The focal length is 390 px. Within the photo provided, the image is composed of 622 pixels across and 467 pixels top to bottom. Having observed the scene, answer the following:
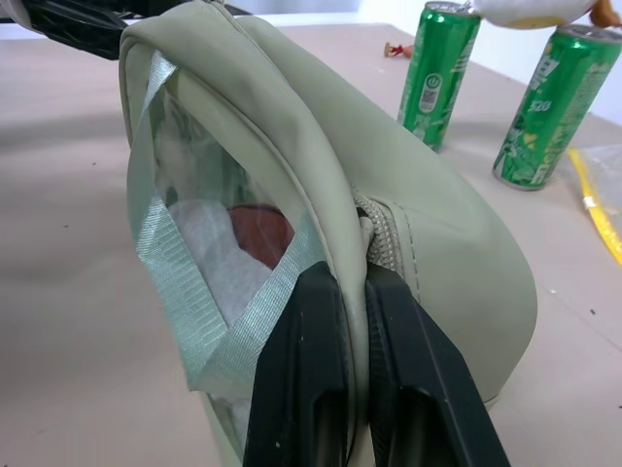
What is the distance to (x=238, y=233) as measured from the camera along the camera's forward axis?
18.5 centimetres

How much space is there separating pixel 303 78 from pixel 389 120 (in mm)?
31

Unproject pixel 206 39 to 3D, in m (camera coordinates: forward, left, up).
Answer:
(0.124, 0.032, 0.063)

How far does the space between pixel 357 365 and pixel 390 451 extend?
0.049 ft

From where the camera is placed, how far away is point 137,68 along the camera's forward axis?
0.164 m

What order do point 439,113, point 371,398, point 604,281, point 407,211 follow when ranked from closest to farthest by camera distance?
1. point 371,398
2. point 407,211
3. point 604,281
4. point 439,113

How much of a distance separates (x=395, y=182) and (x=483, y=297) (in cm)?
3.9

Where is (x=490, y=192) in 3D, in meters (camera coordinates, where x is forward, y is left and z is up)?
(0.380, -0.183, 0.041)

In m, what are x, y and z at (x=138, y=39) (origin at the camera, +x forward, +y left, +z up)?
(0.147, 0.064, 0.075)

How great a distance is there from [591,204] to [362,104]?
0.340 m

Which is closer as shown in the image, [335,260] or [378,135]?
[335,260]

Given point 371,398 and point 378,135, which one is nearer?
point 371,398

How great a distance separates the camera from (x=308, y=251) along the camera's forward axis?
99mm

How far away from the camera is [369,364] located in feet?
0.230

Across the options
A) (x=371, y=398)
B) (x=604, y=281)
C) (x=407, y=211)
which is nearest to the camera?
(x=371, y=398)

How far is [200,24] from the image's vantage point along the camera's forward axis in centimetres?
12.7

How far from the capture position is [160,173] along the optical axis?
185mm

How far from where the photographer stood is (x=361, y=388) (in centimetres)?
7.0

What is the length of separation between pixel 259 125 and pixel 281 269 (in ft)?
0.139

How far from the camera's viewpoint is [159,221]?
179 mm

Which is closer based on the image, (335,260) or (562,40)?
(335,260)

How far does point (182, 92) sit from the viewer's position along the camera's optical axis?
0.449 ft

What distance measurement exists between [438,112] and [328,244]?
367 millimetres
